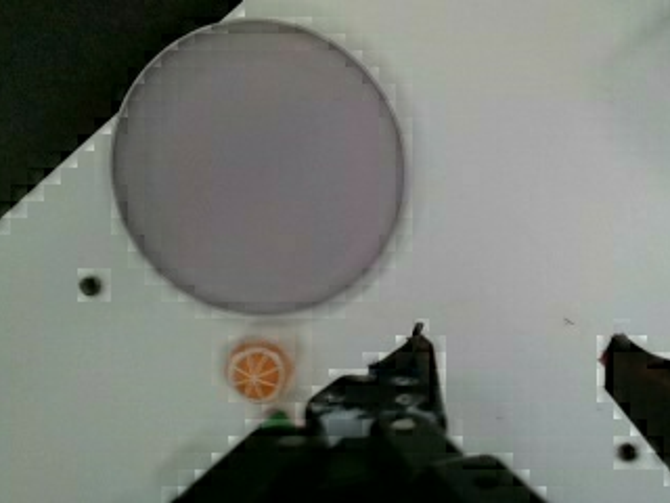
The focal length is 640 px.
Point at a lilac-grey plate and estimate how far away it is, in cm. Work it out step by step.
Location: (258, 166)
Opposite edges: (112, 166), (405, 166)
Span in pixels = 405 - 112 = 293 px
Real span ≈ 24.3 cm
Distance = focal length · real span / span in pixels = 640 · 24.3 / 293 = 53.1 cm
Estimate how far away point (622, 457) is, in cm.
55.3
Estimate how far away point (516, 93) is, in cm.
56.3
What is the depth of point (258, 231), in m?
0.55
